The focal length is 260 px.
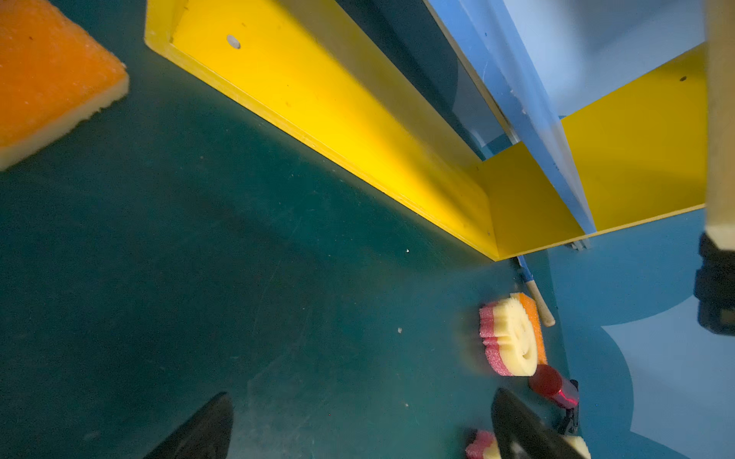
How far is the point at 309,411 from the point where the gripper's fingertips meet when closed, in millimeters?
100

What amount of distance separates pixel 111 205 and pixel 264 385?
124 millimetres

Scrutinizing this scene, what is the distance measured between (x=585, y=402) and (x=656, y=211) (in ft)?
1.69

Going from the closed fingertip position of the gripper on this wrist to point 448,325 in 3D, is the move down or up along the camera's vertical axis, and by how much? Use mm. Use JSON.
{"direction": "down", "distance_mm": 29}

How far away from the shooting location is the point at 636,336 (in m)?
0.60

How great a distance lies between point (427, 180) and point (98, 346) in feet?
1.09

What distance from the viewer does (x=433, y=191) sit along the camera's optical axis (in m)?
0.35

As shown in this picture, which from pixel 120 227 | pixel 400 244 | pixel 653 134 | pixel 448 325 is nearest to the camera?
pixel 120 227

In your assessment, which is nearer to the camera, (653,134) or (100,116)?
(100,116)

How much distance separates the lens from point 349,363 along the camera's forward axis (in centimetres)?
20.5

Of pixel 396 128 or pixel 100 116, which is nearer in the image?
pixel 100 116

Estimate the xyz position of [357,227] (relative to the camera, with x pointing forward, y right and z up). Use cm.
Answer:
(24.8, -0.4, 2.4)

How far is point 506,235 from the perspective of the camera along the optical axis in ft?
1.47

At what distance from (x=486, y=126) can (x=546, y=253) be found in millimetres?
444

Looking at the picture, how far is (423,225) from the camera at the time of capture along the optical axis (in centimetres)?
33.2

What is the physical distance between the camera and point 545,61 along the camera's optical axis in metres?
0.43

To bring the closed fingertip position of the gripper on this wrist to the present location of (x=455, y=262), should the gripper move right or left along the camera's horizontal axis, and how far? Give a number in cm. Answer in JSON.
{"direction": "right", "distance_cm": 13.3}

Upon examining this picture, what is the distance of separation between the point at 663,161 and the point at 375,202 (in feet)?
1.23

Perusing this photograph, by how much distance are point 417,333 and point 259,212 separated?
0.19 metres

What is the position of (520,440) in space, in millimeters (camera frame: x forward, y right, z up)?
(75, 47, -50)

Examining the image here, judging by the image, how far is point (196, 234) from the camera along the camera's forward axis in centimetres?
15.5

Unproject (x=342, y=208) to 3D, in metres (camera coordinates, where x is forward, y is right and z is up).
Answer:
(0.241, -0.018, 0.040)

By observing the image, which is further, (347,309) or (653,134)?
(653,134)

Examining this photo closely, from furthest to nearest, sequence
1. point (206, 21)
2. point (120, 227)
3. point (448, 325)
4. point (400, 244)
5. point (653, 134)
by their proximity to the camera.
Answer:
point (653, 134)
point (448, 325)
point (400, 244)
point (206, 21)
point (120, 227)

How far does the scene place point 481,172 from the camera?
498 mm

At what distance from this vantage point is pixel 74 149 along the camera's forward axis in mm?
128

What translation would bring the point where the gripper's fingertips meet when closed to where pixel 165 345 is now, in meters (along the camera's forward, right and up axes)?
(0.039, -0.100, 0.008)
